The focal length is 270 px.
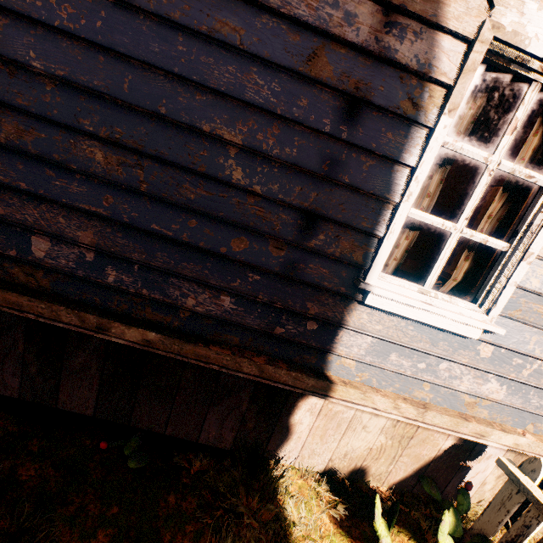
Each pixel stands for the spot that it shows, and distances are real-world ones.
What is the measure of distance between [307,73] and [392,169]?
27.4 inches

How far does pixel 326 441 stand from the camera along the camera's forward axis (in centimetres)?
230

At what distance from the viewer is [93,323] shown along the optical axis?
5.63 ft

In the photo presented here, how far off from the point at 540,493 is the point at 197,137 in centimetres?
320

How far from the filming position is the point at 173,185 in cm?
158

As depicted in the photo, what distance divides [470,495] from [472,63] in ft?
11.3

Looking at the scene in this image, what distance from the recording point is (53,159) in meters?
1.52

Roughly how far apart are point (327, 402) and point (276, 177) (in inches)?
69.4

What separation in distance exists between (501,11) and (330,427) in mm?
2809

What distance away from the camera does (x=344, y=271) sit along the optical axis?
5.75 feet

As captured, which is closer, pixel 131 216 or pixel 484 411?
pixel 131 216

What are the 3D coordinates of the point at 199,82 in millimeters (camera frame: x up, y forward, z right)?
(990, 1424, -376)

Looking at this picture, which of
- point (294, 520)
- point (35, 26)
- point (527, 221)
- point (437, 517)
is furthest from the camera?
point (437, 517)

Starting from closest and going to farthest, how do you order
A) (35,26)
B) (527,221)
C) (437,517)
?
(35,26) < (527,221) < (437,517)

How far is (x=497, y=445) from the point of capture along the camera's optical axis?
2.06 metres

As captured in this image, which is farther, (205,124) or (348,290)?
(348,290)

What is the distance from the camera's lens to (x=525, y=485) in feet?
6.13

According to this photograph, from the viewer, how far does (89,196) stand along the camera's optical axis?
1591 millimetres

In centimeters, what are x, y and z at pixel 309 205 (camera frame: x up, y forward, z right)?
(39, 162, 22)

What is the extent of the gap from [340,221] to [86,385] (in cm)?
225

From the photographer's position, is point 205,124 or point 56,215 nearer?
point 205,124

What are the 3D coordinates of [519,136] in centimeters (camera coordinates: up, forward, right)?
(192, 385, 352)

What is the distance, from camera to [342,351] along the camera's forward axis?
6.27 ft
